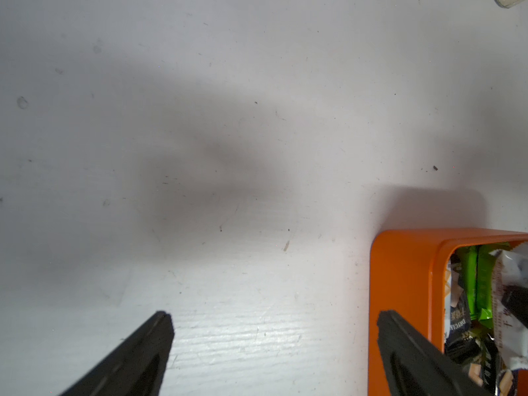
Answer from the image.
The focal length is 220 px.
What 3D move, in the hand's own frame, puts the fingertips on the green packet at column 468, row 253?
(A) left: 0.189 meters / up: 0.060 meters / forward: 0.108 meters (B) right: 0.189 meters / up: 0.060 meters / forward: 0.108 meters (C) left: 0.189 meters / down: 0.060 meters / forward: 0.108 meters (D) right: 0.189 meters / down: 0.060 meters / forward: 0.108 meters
D
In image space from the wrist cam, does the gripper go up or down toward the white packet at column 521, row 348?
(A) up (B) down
B
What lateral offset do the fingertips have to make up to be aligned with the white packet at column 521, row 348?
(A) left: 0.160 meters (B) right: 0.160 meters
B
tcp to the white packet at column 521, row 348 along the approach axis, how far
0.024 meters
